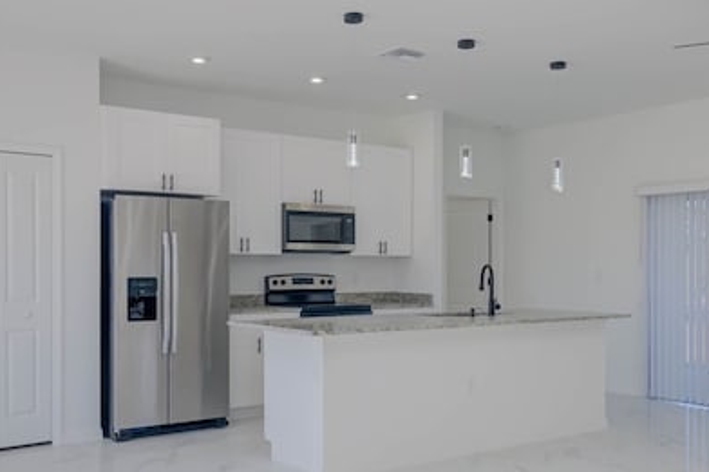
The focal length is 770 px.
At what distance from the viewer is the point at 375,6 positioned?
442 cm

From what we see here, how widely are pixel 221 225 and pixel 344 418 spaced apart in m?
2.00

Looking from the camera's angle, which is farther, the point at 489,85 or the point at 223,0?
the point at 489,85

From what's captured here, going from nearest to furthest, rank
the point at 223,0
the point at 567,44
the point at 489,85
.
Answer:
the point at 223,0 → the point at 567,44 → the point at 489,85

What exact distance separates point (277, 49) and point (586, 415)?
3.50m

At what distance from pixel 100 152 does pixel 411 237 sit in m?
3.19

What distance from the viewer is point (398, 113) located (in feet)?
24.9

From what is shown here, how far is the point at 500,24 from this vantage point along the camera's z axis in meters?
4.73

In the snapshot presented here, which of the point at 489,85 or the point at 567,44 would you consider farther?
the point at 489,85

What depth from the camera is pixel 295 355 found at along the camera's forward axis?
4.66 meters

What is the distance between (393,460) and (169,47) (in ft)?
10.2

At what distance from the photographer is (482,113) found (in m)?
7.46

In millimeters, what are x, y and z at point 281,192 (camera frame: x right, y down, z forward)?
(-638, -376, 6689)

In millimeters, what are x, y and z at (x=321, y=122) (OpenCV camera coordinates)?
(-321, -1082, 7351)

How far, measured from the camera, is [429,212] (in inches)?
291

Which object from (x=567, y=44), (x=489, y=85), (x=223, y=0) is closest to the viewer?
(x=223, y=0)

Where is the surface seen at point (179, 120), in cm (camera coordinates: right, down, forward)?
(-134, -89, 592)

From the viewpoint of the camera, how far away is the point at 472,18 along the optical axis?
182 inches

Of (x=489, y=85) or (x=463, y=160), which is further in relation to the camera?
(x=489, y=85)

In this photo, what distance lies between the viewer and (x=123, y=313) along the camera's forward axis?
5372 mm

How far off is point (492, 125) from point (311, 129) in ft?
6.66

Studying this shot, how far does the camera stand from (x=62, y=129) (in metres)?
5.35

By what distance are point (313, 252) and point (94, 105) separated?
230cm
